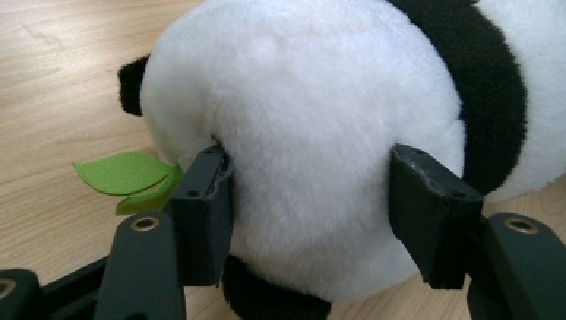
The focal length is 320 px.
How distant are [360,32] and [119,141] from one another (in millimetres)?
145

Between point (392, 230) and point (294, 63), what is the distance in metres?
0.055

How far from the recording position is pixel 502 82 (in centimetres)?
12.3

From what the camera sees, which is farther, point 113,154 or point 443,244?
point 113,154

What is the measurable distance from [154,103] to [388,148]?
0.082 metres

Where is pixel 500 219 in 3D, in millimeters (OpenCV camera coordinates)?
(43, 12, 63)

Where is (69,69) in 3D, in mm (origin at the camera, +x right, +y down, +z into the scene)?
(-137, -58, 201)

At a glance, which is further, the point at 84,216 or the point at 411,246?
the point at 84,216

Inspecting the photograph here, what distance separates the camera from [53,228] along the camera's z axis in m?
0.141

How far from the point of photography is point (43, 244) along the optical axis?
0.136 metres

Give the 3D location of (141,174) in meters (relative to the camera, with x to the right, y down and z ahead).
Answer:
(-0.075, 0.008, 0.166)

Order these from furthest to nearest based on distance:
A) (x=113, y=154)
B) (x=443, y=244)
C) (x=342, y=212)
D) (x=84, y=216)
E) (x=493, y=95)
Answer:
(x=113, y=154) → (x=84, y=216) → (x=493, y=95) → (x=342, y=212) → (x=443, y=244)

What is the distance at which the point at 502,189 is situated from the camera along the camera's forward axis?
13.4 cm

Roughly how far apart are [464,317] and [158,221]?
17.7cm

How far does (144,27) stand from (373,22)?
21.1 centimetres

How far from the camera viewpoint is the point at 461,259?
6.8 cm

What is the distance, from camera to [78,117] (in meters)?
0.181

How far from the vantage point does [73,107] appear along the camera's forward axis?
185mm

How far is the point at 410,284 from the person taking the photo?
175mm

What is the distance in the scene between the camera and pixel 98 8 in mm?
248

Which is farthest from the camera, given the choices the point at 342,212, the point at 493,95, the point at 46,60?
the point at 46,60
